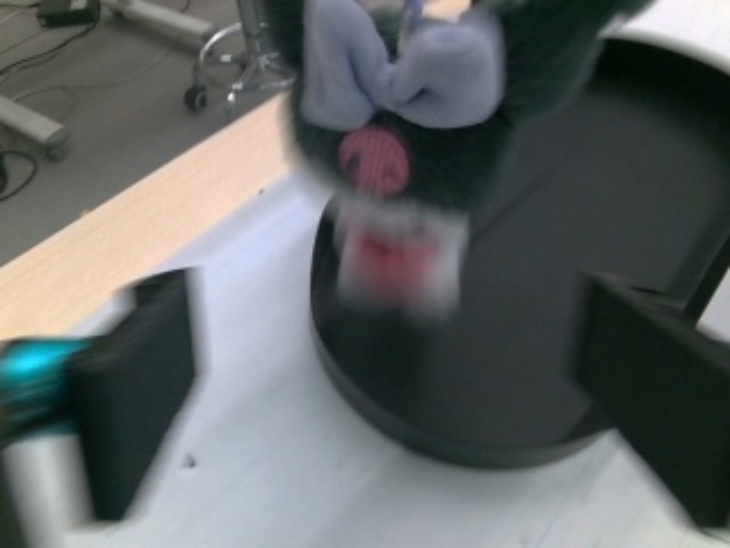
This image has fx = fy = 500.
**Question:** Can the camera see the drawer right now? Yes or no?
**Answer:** no

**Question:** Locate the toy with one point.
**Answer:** (391, 124)

